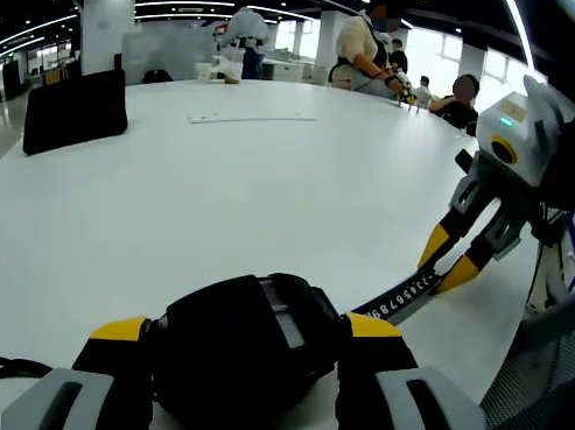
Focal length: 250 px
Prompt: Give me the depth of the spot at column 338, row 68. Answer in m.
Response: 1.395

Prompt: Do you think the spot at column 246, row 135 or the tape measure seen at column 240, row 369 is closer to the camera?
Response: tape measure seen at column 240, row 369

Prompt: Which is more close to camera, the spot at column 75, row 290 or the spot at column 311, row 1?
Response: spot at column 75, row 290

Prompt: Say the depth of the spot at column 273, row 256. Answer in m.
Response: 0.217

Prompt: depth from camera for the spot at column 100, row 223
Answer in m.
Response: 0.200

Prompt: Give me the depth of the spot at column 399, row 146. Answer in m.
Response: 0.568

